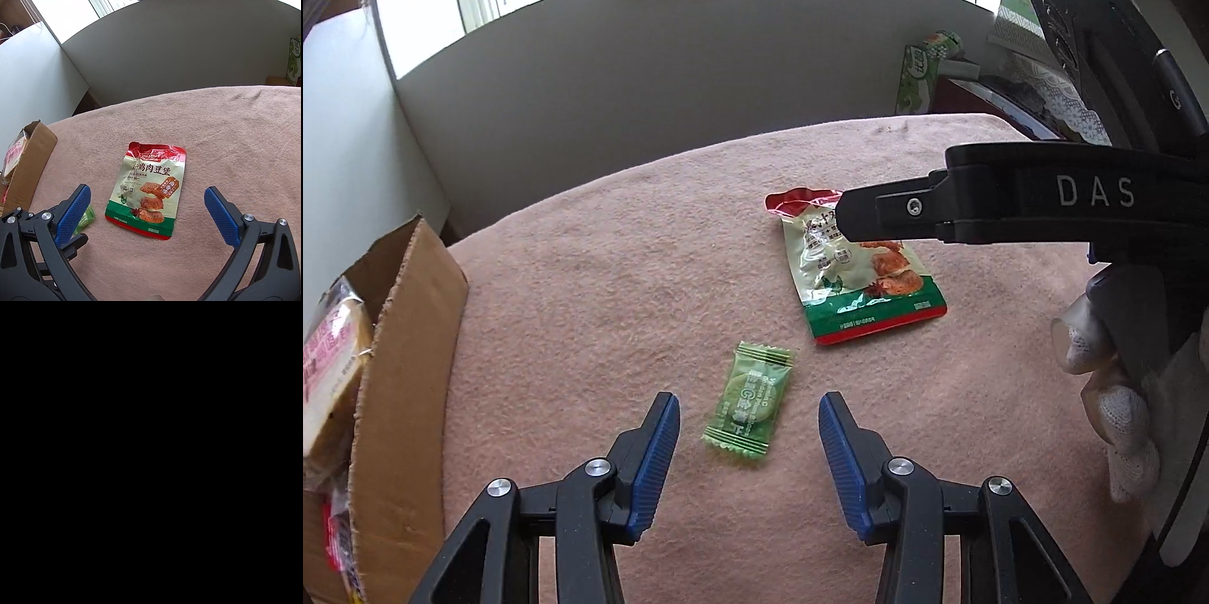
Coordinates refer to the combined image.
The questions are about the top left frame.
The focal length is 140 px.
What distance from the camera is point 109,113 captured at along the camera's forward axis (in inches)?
9.60

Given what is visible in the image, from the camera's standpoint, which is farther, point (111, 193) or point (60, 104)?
point (60, 104)

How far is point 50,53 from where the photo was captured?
422 mm

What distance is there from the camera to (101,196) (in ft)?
0.530

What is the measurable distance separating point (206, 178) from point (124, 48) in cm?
61.6

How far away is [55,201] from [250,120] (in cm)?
30.2

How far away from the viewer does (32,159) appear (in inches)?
8.23

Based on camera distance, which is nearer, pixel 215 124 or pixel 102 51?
pixel 215 124

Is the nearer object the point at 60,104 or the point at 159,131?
the point at 159,131

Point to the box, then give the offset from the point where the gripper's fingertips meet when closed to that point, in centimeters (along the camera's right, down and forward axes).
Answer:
[26,166], offset (-23.3, 0.2, 6.5)

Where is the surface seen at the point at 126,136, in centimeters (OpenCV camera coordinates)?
(-3.4, -2.0, 19.9)

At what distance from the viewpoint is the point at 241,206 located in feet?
0.342

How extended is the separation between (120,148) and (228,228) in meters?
0.160

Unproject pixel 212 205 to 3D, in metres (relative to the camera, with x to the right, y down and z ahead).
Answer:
(0.047, 0.042, 0.095)

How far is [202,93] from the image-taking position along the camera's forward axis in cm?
19.1

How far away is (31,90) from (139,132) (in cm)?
52.5

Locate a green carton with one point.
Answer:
(296, 62)

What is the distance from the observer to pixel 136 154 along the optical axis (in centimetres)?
16.4

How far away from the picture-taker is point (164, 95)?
21.6 centimetres

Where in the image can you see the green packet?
[85, 218]
